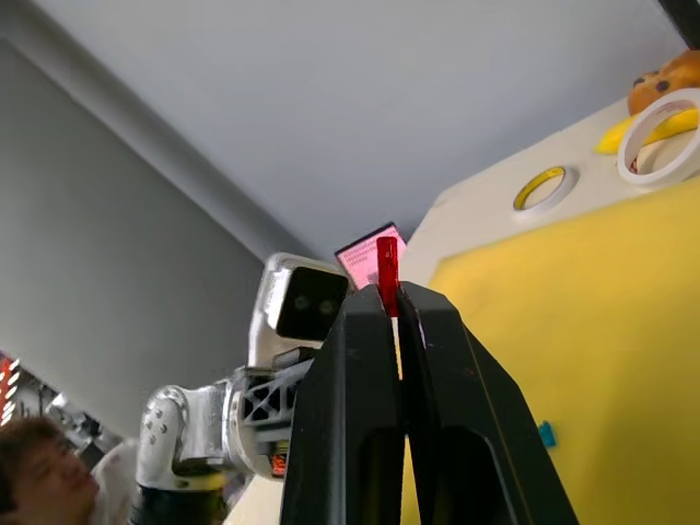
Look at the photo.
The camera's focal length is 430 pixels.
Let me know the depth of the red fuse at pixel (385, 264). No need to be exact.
I'd estimate 0.10 metres.
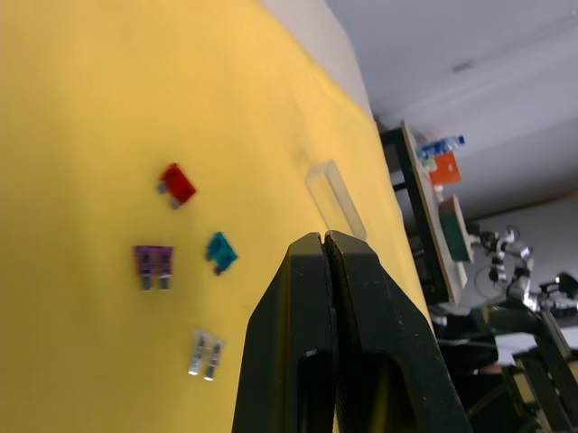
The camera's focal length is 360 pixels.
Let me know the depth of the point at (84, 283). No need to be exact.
I'd estimate 0.12 metres.
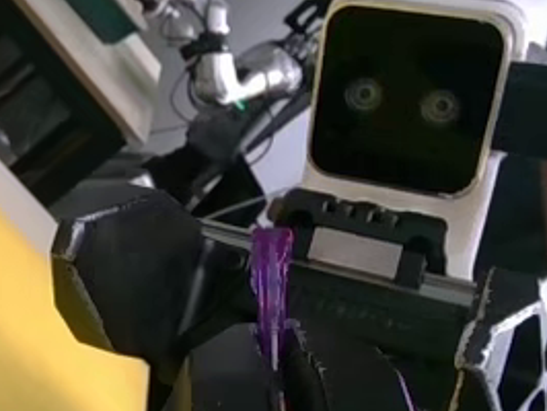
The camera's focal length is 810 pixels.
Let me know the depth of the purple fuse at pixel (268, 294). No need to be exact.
I'd estimate 0.10 metres.
